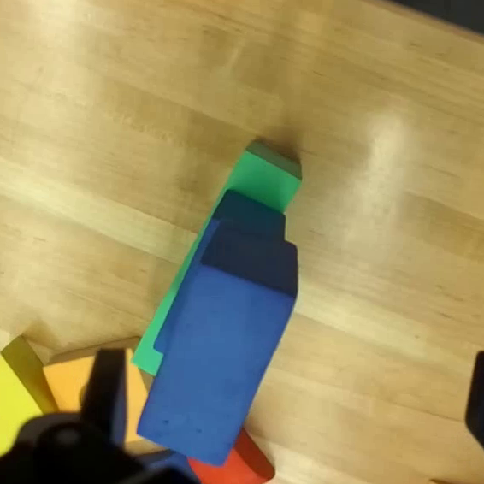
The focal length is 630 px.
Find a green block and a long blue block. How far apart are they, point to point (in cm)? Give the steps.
Green block: at (265, 178), depth ≈ 34.4 cm
Long blue block: at (235, 300), depth ≈ 21.3 cm
Difference across the image ≈ 7.3 cm
Depth difference = 34.4 − 21.3 = 13.1 cm
Straight-line distance = √(difference across the image² + depth difference²) = √(7.3² + 13.1²) = 15.0 cm
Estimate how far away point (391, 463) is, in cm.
47.2
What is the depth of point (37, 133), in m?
0.437
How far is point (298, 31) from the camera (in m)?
0.387
